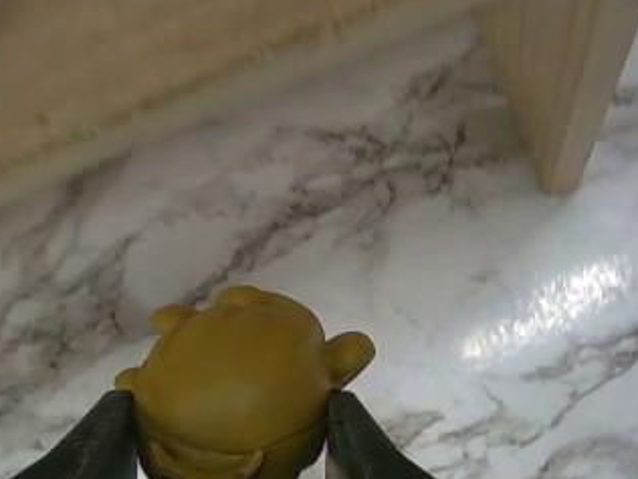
need distance the surface at (x=509, y=342) to the surface at (x=418, y=389)
No need to be exact. Answer in a sentence. They're about 5cm apart.
need distance the surface at (x=43, y=469) to the surface at (x=354, y=33)
No need to be exact. Answer in a sentence. They're about 12cm apart.
need distance the surface at (x=546, y=387) to the surface at (x=370, y=322)
No need to be exact. Answer in a sentence. They're about 8cm apart.
From this vantage point, how far off is the surface at (x=370, y=322)? No need to be exact. Answer in a sentence. The depth is 38cm.
Are the camera and the surface at (x=354, y=33) separated by more than 30cm? no
